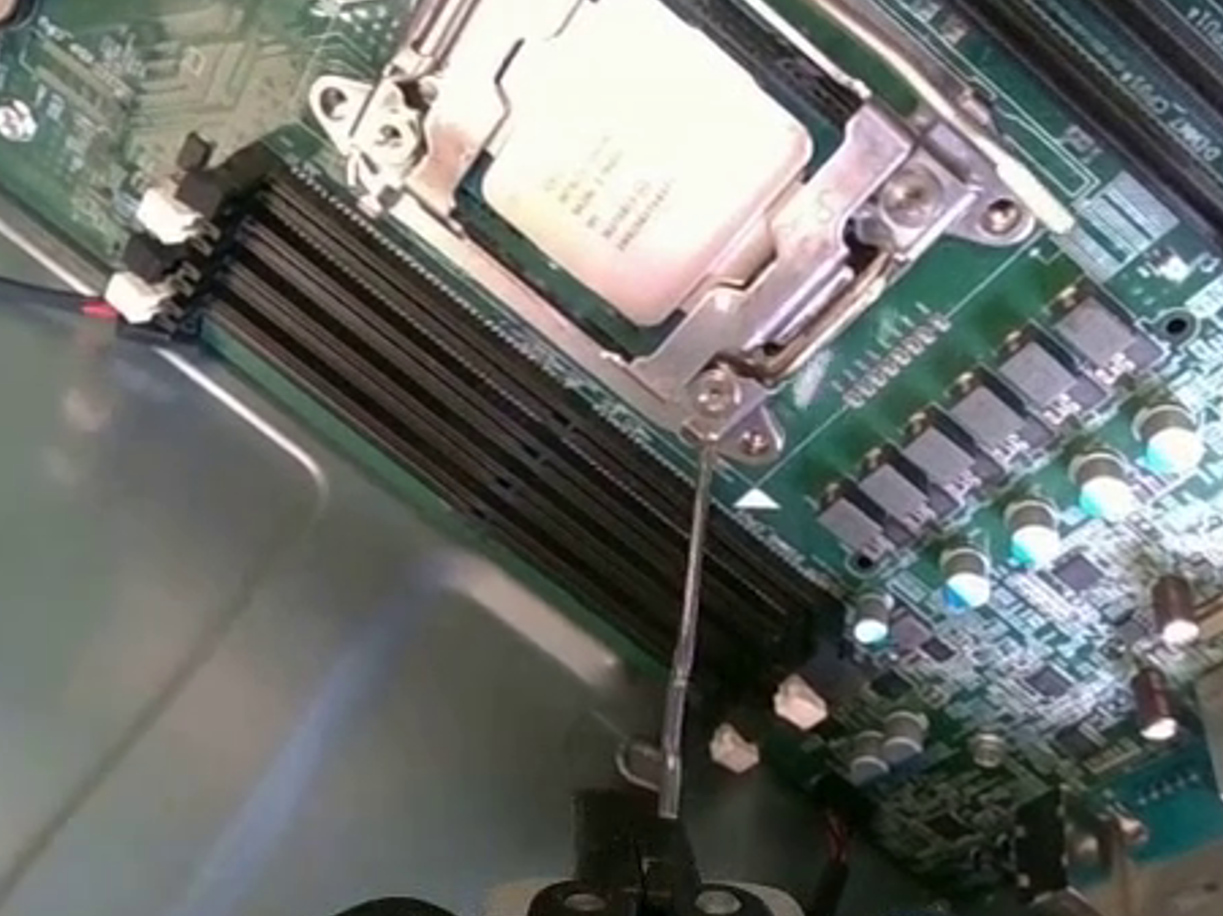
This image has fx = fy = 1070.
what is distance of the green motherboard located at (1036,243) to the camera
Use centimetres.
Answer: The depth is 16.3 centimetres.
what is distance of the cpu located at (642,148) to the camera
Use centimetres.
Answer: The depth is 16.5 centimetres.
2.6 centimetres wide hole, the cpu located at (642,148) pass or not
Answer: No.
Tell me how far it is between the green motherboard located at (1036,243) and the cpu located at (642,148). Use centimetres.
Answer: My estimate is 6.2 centimetres.
